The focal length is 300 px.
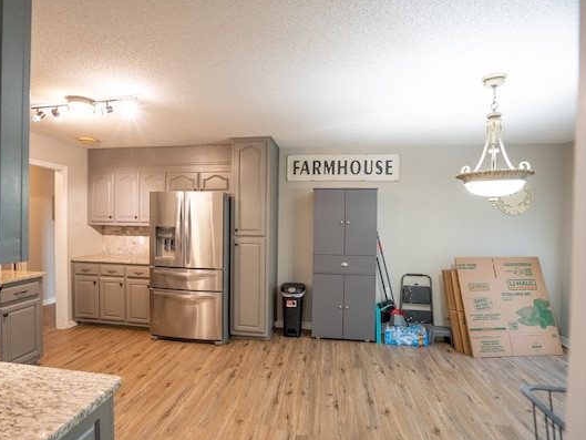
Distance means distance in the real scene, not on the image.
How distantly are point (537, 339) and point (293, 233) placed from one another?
3.05 meters

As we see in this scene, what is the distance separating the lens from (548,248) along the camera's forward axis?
13.2 feet

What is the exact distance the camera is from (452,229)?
4085 mm

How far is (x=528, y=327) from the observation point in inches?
144

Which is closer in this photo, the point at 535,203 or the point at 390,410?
the point at 390,410

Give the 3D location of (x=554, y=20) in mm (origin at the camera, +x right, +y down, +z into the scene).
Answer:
(1265, -971, 1603)

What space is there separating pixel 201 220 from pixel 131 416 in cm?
198

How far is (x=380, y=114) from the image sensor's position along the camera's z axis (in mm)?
2905

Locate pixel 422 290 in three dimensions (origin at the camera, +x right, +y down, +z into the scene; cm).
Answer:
(165, 91, 403)

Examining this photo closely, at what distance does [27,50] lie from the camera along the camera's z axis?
795mm

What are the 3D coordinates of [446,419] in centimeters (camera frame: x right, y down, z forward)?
(114, 149, 233)

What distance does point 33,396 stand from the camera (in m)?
0.92

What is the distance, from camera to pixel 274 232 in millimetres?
3993

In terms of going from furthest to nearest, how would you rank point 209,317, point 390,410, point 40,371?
point 209,317 → point 390,410 → point 40,371

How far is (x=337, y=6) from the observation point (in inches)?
57.1

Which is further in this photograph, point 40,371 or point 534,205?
point 534,205

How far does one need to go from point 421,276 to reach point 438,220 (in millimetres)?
764

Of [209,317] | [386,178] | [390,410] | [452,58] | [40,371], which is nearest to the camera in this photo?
[40,371]

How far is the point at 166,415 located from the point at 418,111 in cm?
325

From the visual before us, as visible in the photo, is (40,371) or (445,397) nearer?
(40,371)

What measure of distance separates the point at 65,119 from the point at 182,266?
1935 millimetres

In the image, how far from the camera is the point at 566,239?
12.8 ft

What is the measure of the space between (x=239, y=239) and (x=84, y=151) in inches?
103
